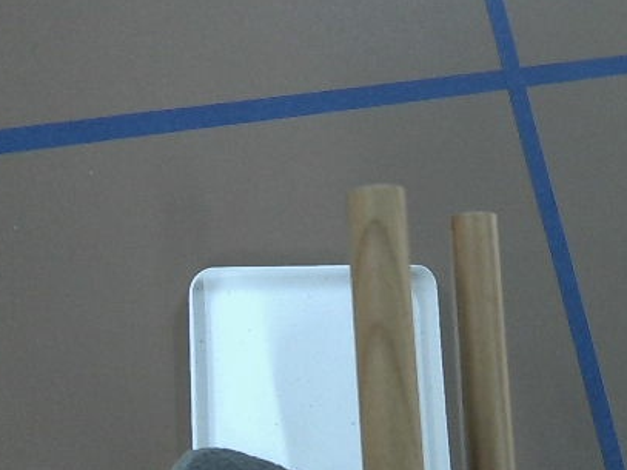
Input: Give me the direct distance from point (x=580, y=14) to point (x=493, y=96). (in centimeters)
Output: approx. 7.1 cm
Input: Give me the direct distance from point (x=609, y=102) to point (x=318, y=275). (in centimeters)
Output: approx. 17.9 cm
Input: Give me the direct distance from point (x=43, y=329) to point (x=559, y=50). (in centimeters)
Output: approx. 27.3 cm
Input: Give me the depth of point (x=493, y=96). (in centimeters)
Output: approx. 34.6 cm
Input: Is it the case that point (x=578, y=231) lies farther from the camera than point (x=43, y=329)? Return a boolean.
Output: true
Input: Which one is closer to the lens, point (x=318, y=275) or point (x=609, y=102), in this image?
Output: point (x=318, y=275)
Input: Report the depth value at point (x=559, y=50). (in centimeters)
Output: approx. 36.1 cm
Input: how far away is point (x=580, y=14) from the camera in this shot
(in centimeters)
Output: approx. 36.8 cm
